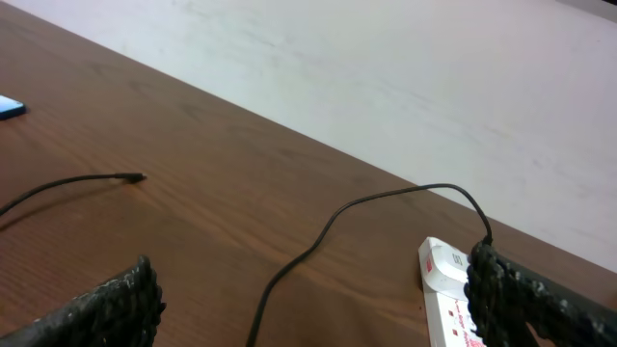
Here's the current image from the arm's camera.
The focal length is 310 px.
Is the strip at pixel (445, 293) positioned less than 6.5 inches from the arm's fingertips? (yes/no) no
